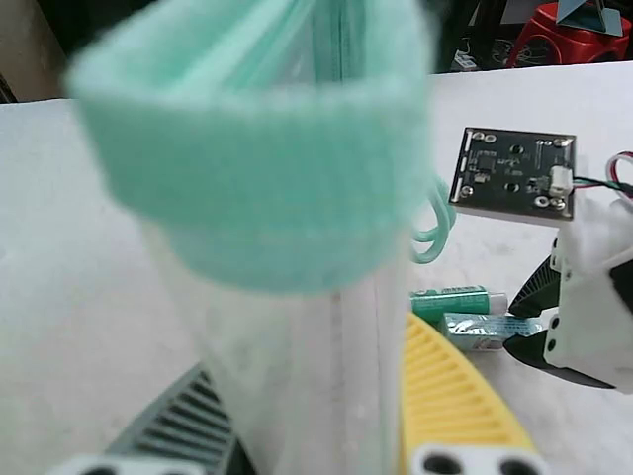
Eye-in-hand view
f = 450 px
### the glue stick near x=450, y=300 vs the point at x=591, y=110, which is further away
the point at x=591, y=110

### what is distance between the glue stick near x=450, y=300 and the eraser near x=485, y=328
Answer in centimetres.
~2.5 centimetres

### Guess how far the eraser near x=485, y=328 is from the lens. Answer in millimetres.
~262 millimetres

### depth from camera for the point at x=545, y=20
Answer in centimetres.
~146.2 centimetres

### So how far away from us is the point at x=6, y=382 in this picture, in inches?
~9.7 inches

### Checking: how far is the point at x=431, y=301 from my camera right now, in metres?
~0.273 metres

